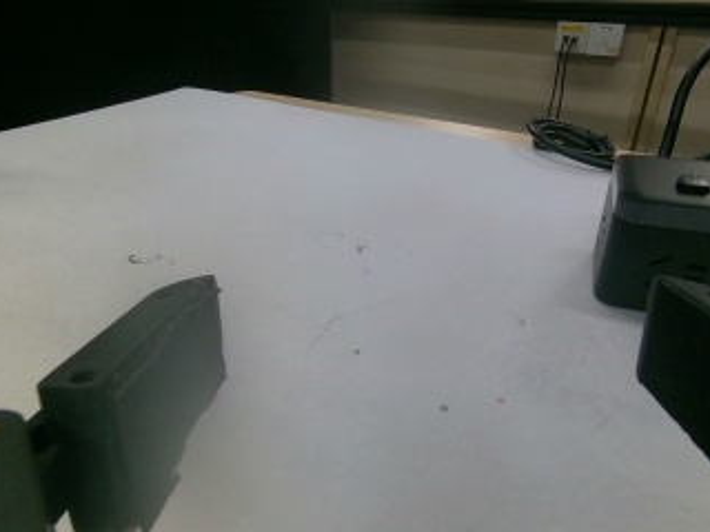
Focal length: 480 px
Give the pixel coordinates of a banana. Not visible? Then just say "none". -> none
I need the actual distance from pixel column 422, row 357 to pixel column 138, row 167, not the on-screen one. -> 32.0 cm
